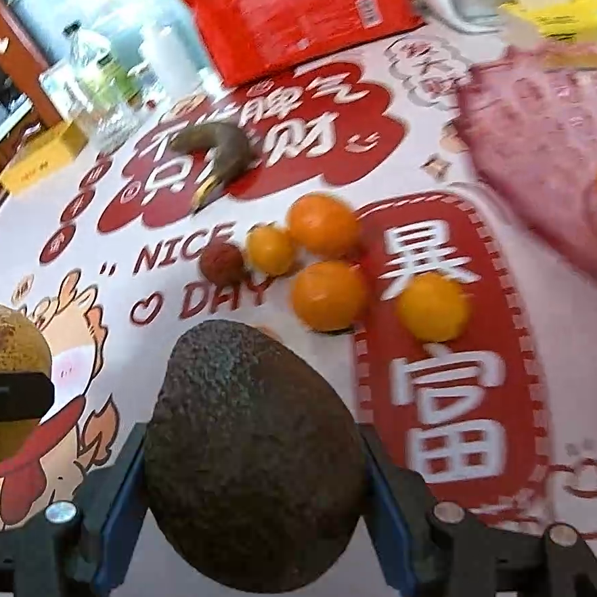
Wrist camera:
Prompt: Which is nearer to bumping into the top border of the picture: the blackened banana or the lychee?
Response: The blackened banana.

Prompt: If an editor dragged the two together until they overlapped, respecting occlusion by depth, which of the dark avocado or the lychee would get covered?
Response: The lychee.

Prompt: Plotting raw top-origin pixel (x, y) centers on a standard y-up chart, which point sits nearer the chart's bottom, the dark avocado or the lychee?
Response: The lychee.

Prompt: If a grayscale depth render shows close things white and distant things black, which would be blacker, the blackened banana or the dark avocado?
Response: The blackened banana.

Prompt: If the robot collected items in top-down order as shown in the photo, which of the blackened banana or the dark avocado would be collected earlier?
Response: The blackened banana.

